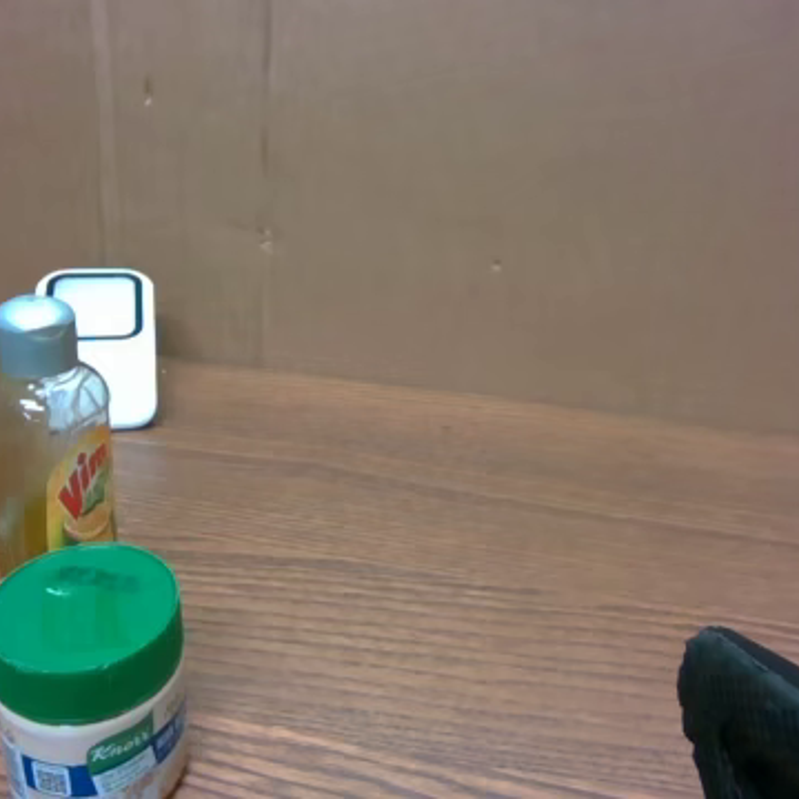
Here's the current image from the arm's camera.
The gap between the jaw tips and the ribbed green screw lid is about 6.6 inches.
